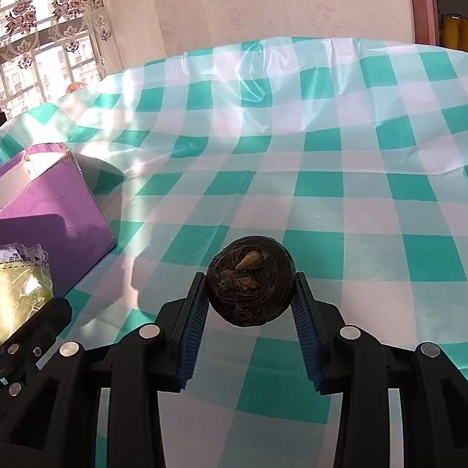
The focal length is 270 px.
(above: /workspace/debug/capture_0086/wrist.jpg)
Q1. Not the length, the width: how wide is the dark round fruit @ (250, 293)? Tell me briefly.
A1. It's about 0.038 metres across.

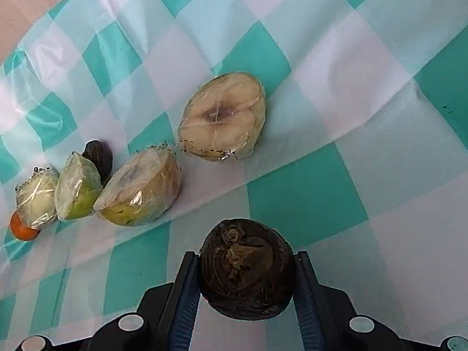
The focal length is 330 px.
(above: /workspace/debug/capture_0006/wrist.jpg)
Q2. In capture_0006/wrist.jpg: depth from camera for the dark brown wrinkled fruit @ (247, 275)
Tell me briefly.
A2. Estimated at 0.107 metres.

